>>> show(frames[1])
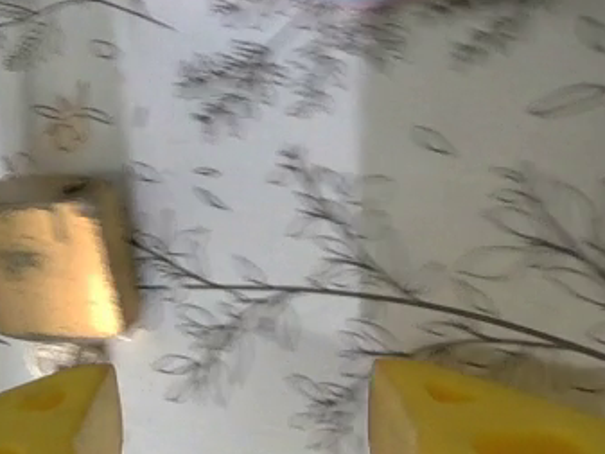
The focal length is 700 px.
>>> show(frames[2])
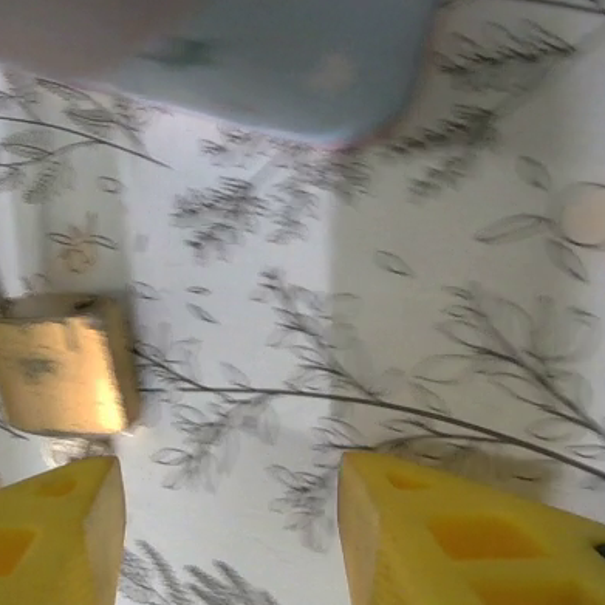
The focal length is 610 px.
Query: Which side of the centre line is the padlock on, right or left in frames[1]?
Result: Left
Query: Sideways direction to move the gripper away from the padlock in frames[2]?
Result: Right
